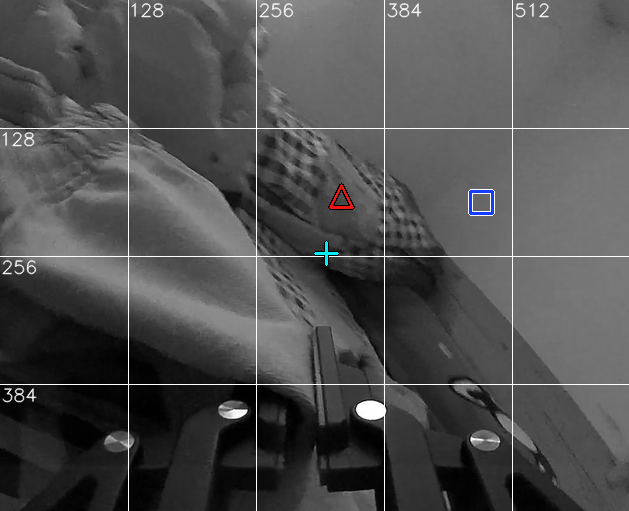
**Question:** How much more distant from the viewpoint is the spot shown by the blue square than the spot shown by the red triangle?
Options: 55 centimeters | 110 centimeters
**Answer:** 55 centimeters

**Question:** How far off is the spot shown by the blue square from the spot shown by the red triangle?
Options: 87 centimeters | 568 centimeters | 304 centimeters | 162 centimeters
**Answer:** 87 centimeters

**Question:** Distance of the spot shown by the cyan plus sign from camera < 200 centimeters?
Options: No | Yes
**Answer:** Yes

